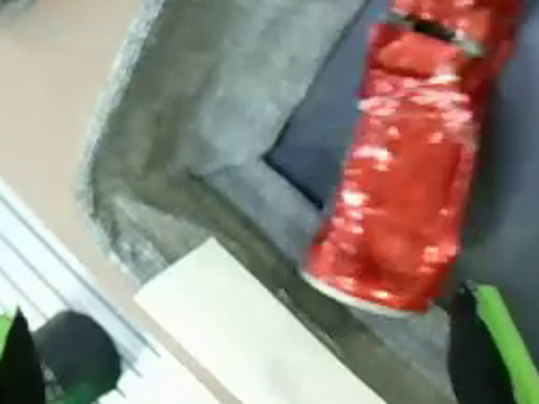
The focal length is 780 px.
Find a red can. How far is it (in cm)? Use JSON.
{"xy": [420, 133], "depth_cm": 25.0}
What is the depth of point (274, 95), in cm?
32.7
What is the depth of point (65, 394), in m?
0.563
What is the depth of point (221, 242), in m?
0.322
